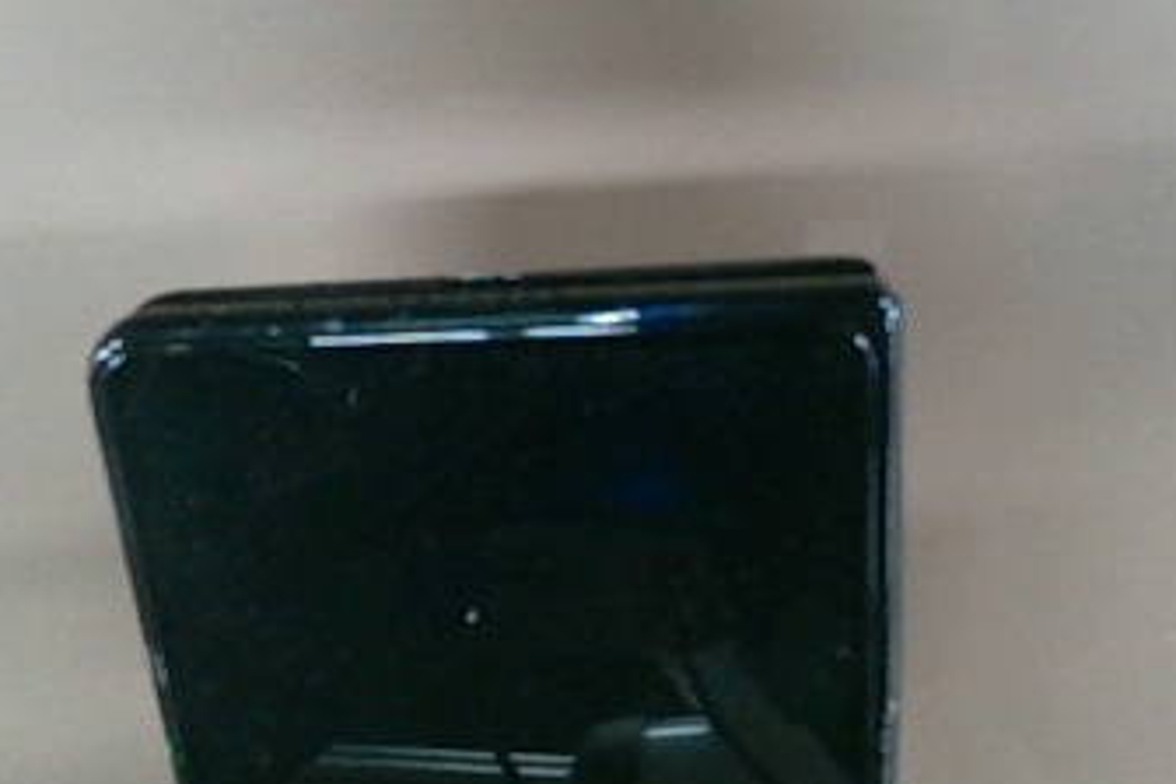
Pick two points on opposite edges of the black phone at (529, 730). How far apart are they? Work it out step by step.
Real size ≈ 7.0 cm
Edge pixels: (171, 735), (892, 725)
Apparent size = √((892 − 171)² + (735 − 725)²) = 721 px
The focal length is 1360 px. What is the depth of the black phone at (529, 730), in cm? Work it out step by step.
Distance = focal length × real size / apparent size = 1360 × 7.0 / 721 = 13.2 cm
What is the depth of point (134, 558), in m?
0.13
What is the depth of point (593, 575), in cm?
12.5
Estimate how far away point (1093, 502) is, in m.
0.22
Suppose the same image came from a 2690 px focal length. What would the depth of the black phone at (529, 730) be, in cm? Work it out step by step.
Distance = focal length × real size / apparent size = 2690 × 7.0 / 721 = 26.1 cm
